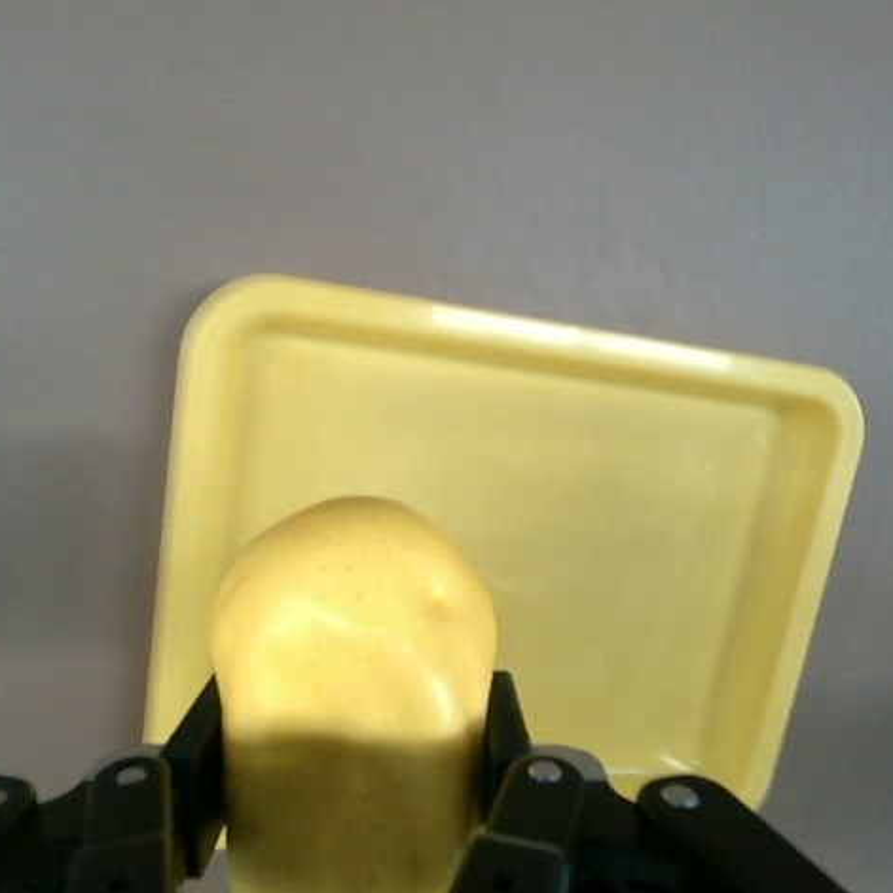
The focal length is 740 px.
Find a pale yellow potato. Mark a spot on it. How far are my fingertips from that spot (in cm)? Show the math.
Where the fingertips would meet: at (361, 740), depth ≈ 16.4 cm
Pale yellow potato: at (353, 620), depth ≈ 12.8 cm
Forward = object depth − fingertip depth = 12.8 − 16.4 = -3.6 cm
Right of the fingertips ≈ 0.1 cm
Down from the fingertips ≈ -3.5 cm
Straight-line distance = √(forward² + right² + down²) = √((-3.6)² + 0.1² + (-3.5)²) = 5.0 cm
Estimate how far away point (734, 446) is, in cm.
37.4
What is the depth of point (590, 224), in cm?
34.0
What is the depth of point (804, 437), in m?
0.37
